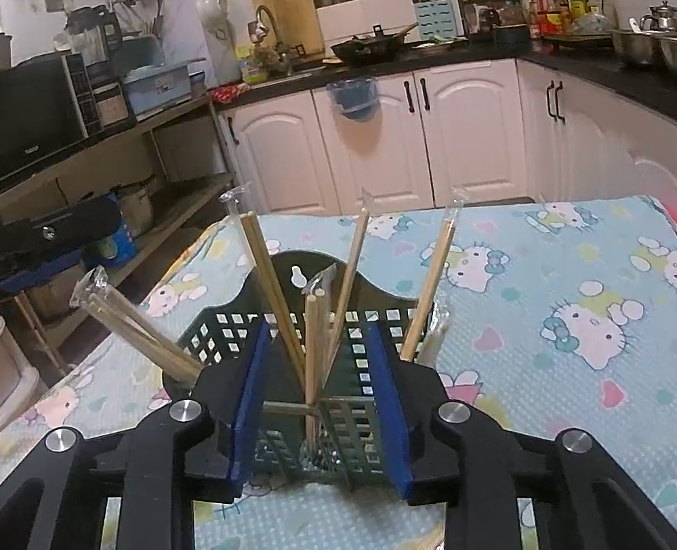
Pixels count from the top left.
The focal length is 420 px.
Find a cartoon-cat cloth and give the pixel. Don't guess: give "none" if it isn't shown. (558, 327)
